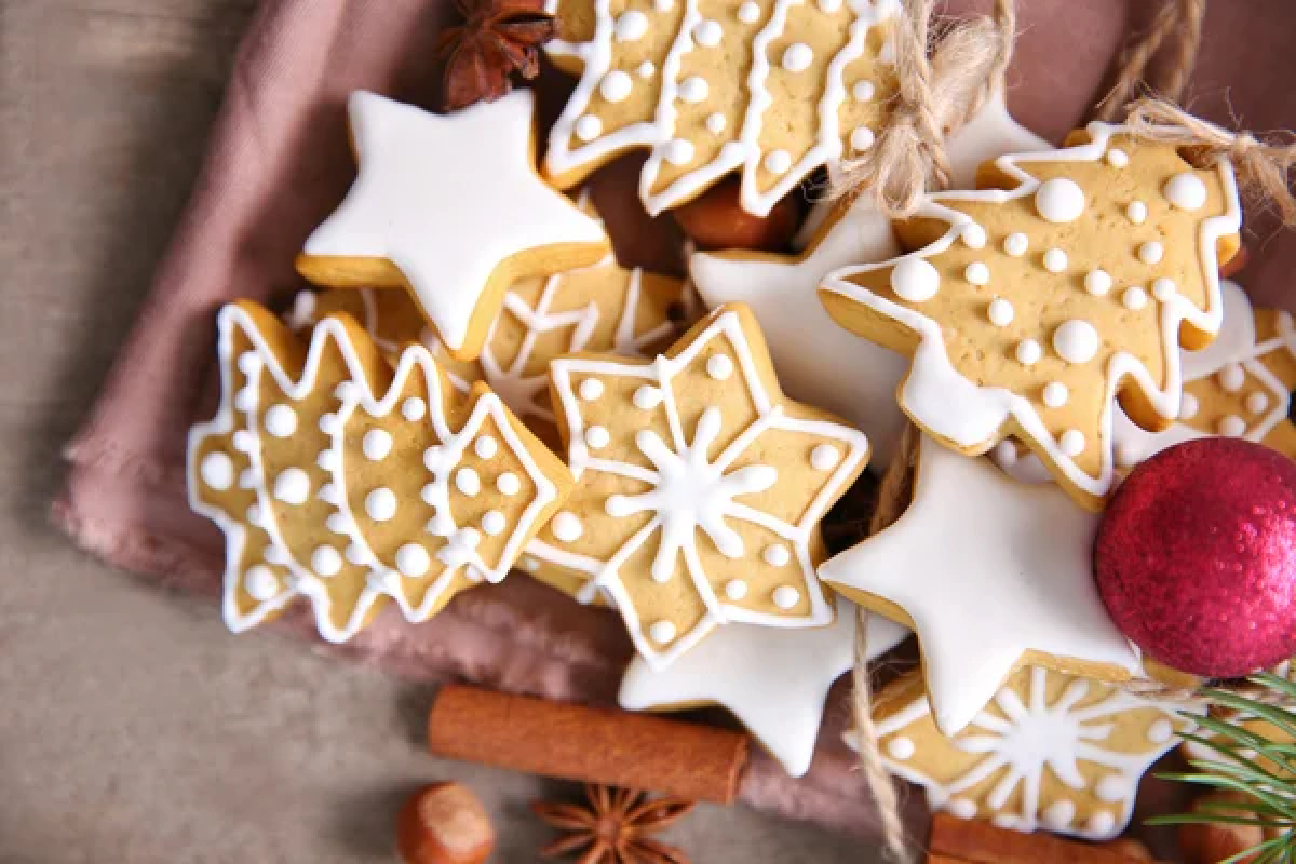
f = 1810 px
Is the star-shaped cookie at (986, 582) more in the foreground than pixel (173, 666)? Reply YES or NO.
YES.
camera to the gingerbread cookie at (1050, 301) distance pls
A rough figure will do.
Approx. 14 inches.
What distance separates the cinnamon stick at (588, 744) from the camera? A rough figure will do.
Approx. 16 inches.
